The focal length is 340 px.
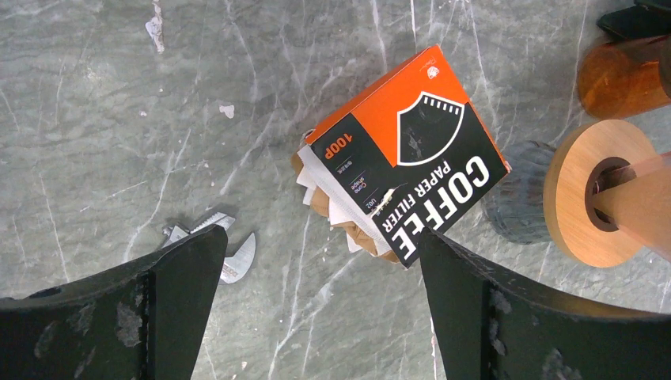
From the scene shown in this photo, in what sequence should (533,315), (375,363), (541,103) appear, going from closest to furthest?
(533,315)
(375,363)
(541,103)

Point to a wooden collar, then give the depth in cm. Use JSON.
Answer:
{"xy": [574, 198], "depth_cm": 26.1}

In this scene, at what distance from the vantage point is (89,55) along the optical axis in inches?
9.89

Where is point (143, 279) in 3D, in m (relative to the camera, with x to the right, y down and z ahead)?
(-0.049, 0.022, 0.087)

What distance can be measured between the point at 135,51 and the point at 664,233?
0.391 m

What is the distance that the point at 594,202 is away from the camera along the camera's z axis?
0.270 metres

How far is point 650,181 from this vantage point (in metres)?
0.229

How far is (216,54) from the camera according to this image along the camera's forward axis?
0.910 feet

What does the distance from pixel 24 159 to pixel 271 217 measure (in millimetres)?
183

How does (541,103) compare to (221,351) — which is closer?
(221,351)

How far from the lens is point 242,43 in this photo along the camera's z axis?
0.282m

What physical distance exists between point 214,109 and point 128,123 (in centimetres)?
6.5

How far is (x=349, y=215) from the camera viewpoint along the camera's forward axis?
0.930 ft

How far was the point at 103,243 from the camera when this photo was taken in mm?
263

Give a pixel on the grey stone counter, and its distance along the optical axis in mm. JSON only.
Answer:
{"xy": [96, 119], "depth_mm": 256}

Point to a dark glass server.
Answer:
(514, 202)

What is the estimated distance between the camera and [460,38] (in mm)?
344

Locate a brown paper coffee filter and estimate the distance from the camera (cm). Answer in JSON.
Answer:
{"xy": [641, 210], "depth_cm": 23.3}

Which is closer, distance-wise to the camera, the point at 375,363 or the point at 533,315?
the point at 533,315

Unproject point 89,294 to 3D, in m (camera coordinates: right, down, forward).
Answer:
(-0.053, 0.022, 0.073)

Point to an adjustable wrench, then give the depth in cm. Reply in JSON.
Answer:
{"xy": [241, 260], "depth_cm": 28.0}

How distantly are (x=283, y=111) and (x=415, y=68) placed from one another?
115 mm
